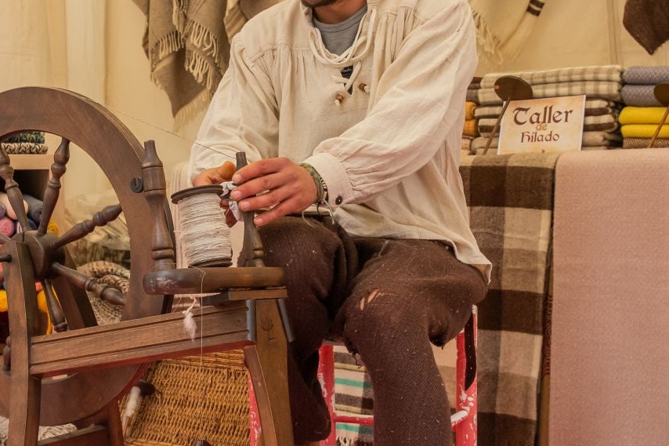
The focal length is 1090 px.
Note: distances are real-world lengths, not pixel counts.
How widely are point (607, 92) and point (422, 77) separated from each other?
1.08 m

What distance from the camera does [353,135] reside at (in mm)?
2269

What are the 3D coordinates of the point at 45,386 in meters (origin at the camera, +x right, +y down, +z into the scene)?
(-0.62, 0.35, 2.31)

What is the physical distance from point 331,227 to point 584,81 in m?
1.22

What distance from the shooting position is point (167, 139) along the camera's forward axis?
4541 mm

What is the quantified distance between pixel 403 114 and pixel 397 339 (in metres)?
0.50

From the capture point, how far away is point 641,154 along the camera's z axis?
3075 mm

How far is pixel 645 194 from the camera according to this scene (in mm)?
3045

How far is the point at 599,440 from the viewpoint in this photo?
3070 mm

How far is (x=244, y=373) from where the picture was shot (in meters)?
3.49

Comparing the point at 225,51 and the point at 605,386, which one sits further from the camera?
the point at 225,51

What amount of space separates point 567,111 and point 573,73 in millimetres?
116

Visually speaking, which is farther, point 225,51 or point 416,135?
point 225,51

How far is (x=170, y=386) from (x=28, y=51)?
56.6 inches

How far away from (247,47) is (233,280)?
3.34 feet

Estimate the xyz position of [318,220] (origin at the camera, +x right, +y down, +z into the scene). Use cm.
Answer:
(-4, -1, 246)

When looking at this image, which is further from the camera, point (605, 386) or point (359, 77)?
point (605, 386)

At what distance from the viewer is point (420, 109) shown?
7.60 feet

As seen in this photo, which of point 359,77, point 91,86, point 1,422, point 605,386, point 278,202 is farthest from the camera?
point 91,86

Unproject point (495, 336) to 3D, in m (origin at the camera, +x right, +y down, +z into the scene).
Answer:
(0.48, 0.34, 3.25)

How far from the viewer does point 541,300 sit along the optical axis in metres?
3.18

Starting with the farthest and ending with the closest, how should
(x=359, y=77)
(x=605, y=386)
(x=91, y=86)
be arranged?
1. (x=91, y=86)
2. (x=605, y=386)
3. (x=359, y=77)

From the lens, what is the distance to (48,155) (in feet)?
12.6
